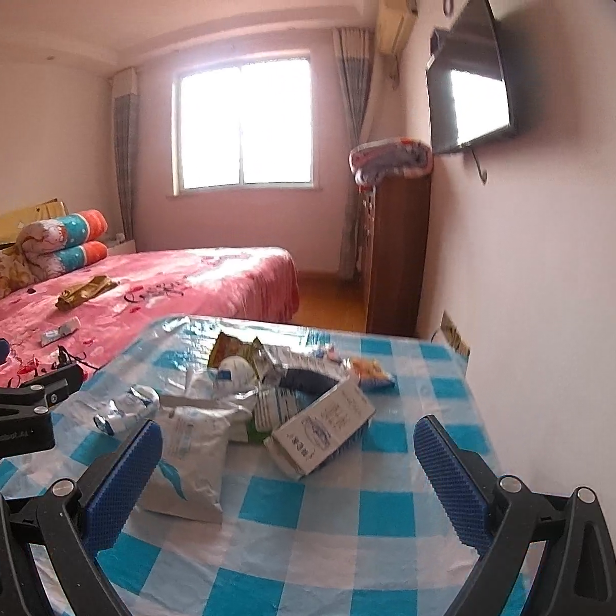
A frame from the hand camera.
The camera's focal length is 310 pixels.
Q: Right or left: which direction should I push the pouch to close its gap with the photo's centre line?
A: Right
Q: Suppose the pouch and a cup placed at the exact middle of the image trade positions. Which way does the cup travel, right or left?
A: Left
